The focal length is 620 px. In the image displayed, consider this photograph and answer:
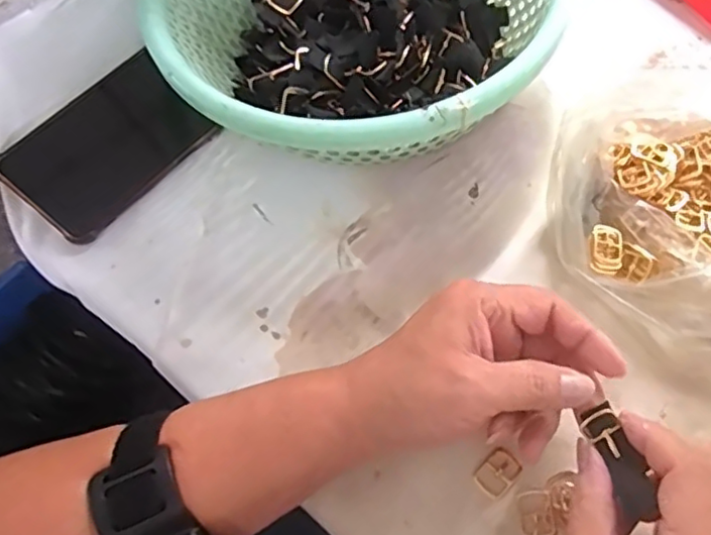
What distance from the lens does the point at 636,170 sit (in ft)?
1.177

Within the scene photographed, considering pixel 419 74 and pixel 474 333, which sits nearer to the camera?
pixel 474 333

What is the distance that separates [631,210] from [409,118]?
147mm

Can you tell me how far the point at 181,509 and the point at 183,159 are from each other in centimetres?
24.6

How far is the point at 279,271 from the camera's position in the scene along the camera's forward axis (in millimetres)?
402

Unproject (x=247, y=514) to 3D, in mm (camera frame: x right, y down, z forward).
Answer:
(-49, 115, 310)

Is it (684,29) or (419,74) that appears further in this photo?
(684,29)

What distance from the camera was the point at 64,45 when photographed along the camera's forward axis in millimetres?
435

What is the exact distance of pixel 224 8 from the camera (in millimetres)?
460

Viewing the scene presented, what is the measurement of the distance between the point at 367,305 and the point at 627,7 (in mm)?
309

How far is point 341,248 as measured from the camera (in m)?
0.400

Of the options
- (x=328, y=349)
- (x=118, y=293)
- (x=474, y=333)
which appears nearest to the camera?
(x=474, y=333)

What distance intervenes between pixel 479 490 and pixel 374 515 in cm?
5.5

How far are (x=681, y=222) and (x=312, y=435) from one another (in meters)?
0.241

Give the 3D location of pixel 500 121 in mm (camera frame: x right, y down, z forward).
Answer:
(101, -101, 419)

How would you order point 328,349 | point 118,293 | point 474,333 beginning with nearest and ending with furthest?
point 474,333
point 328,349
point 118,293

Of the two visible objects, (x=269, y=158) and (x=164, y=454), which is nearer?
(x=164, y=454)

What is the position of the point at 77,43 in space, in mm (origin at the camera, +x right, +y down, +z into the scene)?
(-182, -149, 438)

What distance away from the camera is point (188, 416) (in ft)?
1.021

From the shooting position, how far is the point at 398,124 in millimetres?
322

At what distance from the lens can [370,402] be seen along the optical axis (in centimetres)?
29.2

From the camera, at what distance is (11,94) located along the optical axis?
1.430 feet

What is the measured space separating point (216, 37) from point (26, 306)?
79.7cm
